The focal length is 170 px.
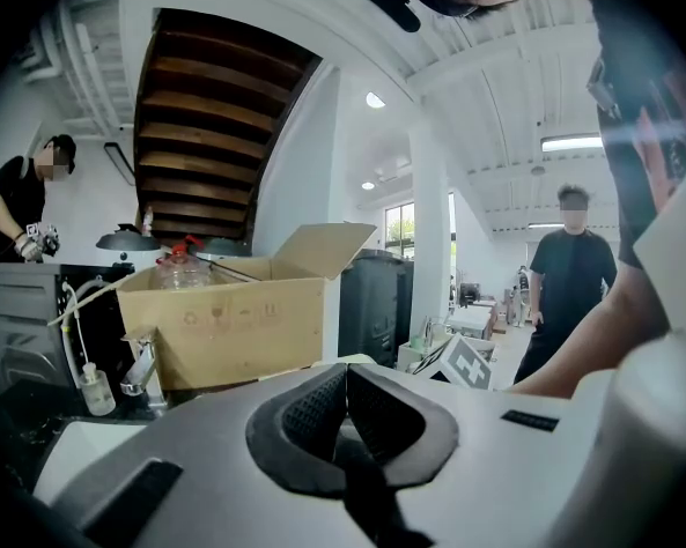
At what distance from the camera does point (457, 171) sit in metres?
2.019

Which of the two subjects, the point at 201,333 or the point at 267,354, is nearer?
the point at 201,333

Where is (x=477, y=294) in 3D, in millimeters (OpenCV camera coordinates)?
(3982, 585, 4398)

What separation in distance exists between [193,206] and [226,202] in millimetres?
375

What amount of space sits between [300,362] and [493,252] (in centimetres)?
676.7

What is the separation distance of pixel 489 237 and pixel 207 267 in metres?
6.772

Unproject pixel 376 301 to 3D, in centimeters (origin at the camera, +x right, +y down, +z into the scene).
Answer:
(21.9, 17.8, 111.9)

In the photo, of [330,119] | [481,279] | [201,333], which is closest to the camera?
[201,333]

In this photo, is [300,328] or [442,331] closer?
[300,328]

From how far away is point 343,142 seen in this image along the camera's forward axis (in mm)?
848

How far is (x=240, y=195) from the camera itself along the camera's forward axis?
167.6cm

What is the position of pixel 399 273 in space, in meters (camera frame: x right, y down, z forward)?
(0.492, -0.006, 1.471)

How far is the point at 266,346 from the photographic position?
1.376 ft

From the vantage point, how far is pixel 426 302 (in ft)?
4.221

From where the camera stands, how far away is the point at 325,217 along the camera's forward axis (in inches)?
32.22

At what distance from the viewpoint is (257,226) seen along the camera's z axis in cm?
204.1

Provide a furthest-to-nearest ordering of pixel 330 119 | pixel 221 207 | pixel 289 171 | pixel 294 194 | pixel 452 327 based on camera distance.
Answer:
pixel 221 207
pixel 452 327
pixel 289 171
pixel 294 194
pixel 330 119

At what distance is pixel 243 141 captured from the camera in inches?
49.44

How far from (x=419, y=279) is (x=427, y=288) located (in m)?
0.101

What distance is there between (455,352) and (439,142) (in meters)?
1.937

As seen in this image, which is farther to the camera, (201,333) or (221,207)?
(221,207)

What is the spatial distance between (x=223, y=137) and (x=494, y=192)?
4357 mm

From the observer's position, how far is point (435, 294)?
1234mm
